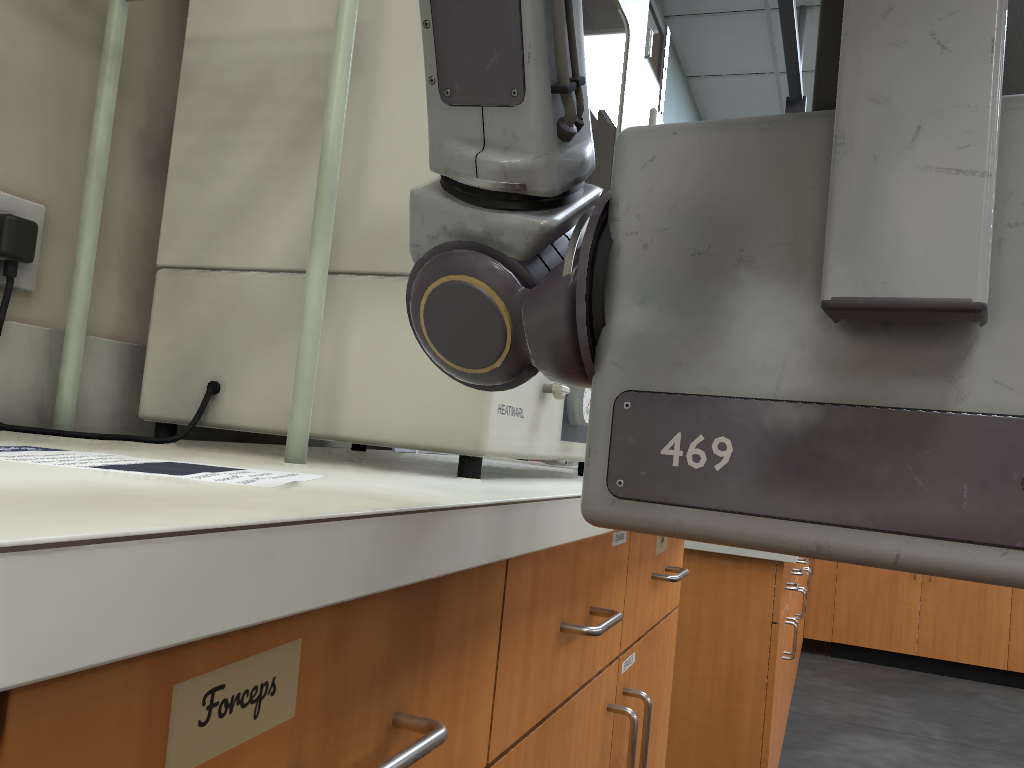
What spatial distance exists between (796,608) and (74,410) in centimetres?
335.3

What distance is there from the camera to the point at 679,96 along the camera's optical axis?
12.296ft

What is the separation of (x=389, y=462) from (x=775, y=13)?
288.8 centimetres

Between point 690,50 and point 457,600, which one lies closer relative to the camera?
point 457,600

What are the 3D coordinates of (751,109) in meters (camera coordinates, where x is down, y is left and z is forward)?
(-1.272, -1.110, 4.144)

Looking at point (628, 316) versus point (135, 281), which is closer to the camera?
point (628, 316)

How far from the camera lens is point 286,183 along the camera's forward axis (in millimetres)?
885

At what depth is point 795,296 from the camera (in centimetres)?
41.1

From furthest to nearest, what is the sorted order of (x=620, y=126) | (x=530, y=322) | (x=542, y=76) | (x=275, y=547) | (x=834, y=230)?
1. (x=620, y=126)
2. (x=530, y=322)
3. (x=542, y=76)
4. (x=834, y=230)
5. (x=275, y=547)

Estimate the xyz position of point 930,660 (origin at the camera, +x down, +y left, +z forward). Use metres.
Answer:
(1.613, -2.441, 5.214)

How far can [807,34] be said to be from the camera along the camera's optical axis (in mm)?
3378

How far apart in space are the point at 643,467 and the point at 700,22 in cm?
331.5

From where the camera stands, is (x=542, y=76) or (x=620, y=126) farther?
(x=620, y=126)

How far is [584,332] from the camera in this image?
44.4 cm

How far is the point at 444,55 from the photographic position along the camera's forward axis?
0.447 meters

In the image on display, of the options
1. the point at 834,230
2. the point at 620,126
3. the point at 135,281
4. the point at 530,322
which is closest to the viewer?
the point at 834,230

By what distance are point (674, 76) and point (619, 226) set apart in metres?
3.425

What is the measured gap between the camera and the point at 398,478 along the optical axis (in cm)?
68.4

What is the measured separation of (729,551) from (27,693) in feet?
7.467

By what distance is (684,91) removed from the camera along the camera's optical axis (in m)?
3.843

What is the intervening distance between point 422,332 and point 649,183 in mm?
152

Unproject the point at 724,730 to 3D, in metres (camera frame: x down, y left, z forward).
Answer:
(0.922, -0.565, 2.379)

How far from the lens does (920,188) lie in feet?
1.141
